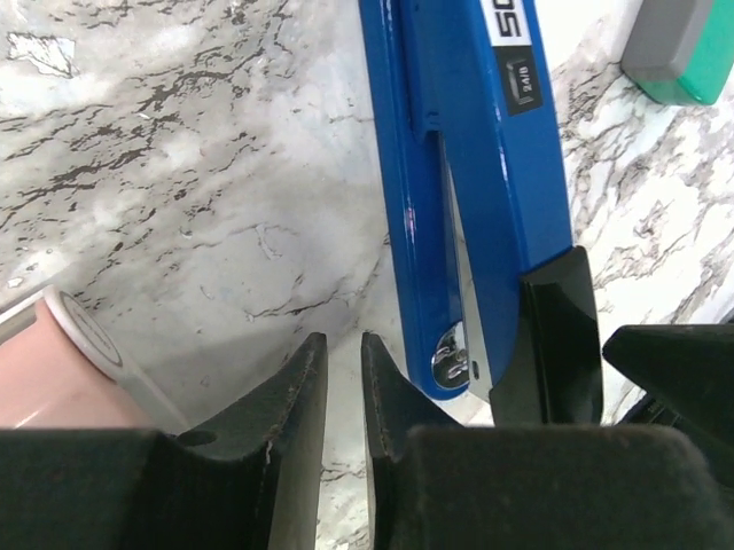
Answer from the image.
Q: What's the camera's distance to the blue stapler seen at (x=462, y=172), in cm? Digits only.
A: 13.1
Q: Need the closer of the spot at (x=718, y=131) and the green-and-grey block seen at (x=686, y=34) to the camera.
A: green-and-grey block seen at (x=686, y=34)
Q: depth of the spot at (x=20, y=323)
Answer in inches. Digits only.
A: 4.0
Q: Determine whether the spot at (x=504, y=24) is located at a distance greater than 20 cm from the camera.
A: No.
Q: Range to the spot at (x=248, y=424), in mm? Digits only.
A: 79
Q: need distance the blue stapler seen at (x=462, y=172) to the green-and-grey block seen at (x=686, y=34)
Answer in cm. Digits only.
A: 12.7
